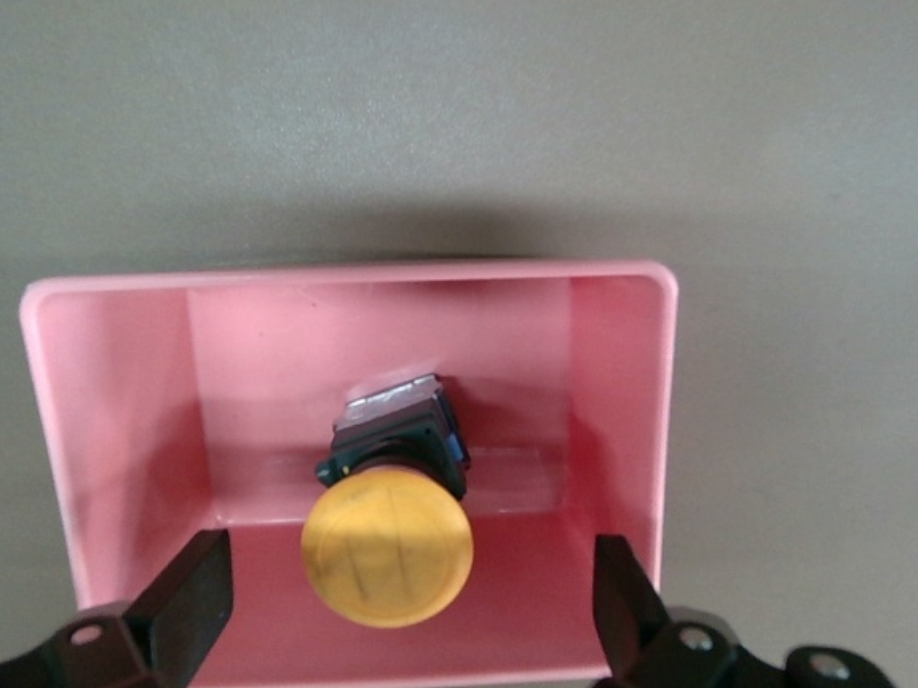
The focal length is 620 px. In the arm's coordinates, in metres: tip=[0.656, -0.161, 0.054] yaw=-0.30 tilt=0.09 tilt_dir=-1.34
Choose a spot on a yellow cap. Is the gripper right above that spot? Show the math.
Yellow cap: pixel (385, 537)
Spot straight below the gripper: (418, 549)
Gap right in the image ≈ -0.006 m
Gap up in the image ≈ 0.018 m
Image right, in the arm's axes = (cos(yaw), sin(yaw)) = (cos(-0.30), sin(-0.30)) = (0.955, -0.296)
Image up, in the arm's axes = (-sin(yaw), cos(yaw)) = (0.296, 0.955)
Move = gap right × image right + gap up × image up = -0.006 × (0.955, -0.296) + 0.018 × (0.296, 0.955) = (0.000, 0.019) m
Goal = tip + move = (0.656, -0.161) + (0.000, 0.019) = (0.656, -0.142) m
Distance to move = √(0.000² + 0.019²) = 0.019 m
Lined up (within 0.02 m)? 0.019 < 0.02, so yes
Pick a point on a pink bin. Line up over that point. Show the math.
Pink bin: pixel (193, 390)
Spot straight below the gripper: (418, 549)
Gap right in the image ≈ -0.073 m
Gap up in the image ≈ 0.031 m
Image right, in the arm's axes = (cos(yaw), sin(yaw)) = (cos(-0.30), sin(-0.30)) = (0.955, -0.296)
Image up, in the arm's axes = (-sin(yaw), cos(yaw)) = (0.296, 0.955)
Move = gap right × image right + gap up × image up = -0.073 × (0.955, -0.296) + 0.031 × (0.296, 0.955) = (-0.061, 0.051) m
Goal = tip + move = (0.656, -0.161) + (-0.061, 0.051) = (0.595, -0.110) m
Distance to move = √((-0.061)² + 0.051²) = 0.080 m
Already lined up (within 0.02 m)? 0.080 ≥ 0.02, so no
